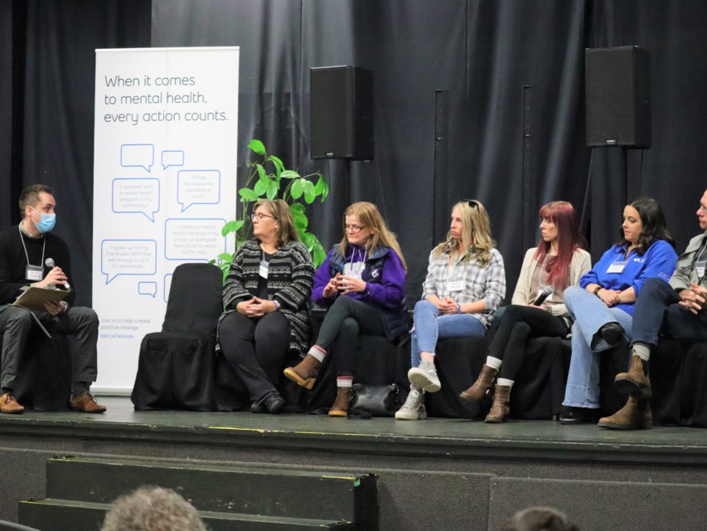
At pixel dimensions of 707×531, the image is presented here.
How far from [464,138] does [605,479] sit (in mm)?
4794

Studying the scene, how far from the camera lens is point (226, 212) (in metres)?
11.0

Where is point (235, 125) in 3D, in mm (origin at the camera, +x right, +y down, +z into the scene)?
(-709, -842, 11052)

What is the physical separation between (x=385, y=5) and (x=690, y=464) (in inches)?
223

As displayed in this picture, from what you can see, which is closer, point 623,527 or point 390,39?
point 623,527

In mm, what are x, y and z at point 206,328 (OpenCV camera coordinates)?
(-748, 319, 9354)

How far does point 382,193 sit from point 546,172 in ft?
3.94

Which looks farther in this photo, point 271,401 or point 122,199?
point 122,199

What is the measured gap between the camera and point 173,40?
1222 cm

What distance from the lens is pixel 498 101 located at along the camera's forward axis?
36.4 feet

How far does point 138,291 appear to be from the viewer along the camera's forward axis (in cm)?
1120

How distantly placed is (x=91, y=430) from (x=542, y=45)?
13.8ft

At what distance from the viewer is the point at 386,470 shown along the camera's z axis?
7.13 metres

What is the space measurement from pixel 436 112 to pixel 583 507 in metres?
5.08

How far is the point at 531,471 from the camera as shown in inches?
270

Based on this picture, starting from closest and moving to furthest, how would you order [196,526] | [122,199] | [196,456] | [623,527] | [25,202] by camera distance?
[196,526]
[623,527]
[196,456]
[25,202]
[122,199]

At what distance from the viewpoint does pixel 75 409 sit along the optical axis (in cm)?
894

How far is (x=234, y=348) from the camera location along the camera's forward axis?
8844mm

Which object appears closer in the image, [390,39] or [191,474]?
[191,474]

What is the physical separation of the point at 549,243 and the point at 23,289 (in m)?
2.58

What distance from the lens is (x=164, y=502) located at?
2777 mm

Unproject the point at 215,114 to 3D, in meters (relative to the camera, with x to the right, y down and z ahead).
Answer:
(-0.84, -0.92, 11.11)

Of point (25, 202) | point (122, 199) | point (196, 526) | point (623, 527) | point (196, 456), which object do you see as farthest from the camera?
point (122, 199)
